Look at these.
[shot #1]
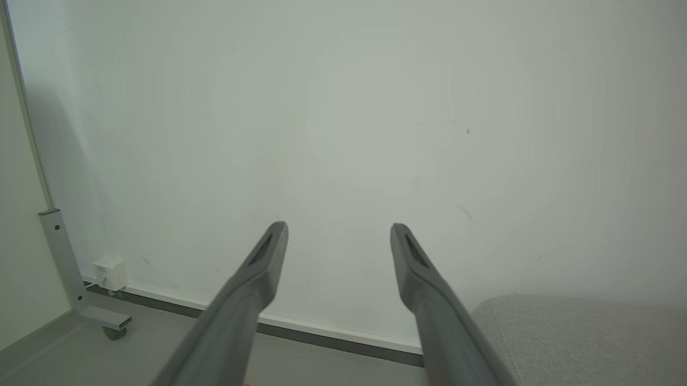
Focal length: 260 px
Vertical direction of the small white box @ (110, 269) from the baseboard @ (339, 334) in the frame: up
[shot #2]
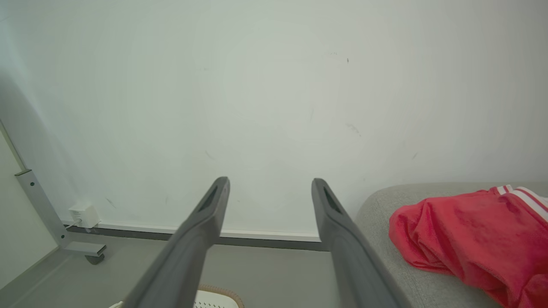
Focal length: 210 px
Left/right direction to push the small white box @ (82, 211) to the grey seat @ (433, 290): right.
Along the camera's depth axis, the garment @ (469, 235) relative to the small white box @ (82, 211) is closer.
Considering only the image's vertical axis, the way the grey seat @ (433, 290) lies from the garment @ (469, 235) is down.
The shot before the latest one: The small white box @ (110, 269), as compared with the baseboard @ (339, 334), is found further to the left in the image.
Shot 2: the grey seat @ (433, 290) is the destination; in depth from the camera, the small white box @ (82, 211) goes closer
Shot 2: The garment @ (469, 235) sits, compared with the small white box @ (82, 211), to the right in the photo.
